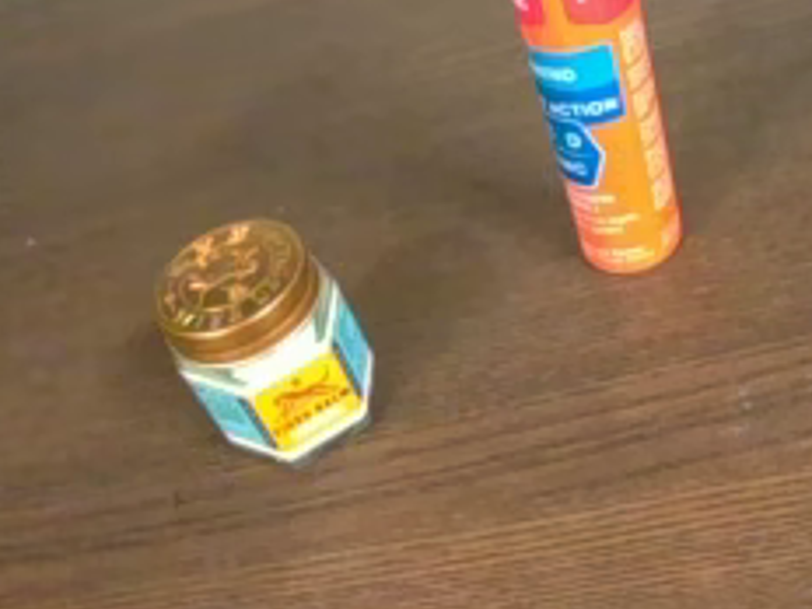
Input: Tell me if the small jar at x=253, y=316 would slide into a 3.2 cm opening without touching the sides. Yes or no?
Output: No
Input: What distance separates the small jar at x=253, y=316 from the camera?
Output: Roughly 10.2 in
